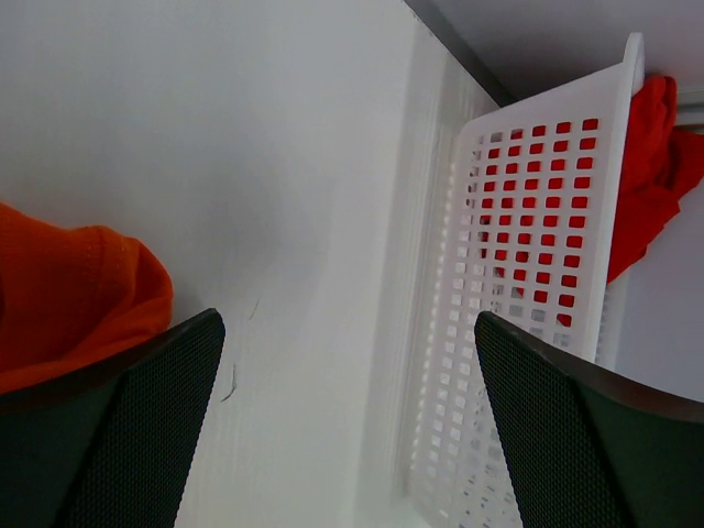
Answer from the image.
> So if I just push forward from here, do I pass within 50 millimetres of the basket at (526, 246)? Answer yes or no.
No
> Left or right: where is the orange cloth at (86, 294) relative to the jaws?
Left
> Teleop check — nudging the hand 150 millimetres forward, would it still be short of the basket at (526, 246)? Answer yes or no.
No
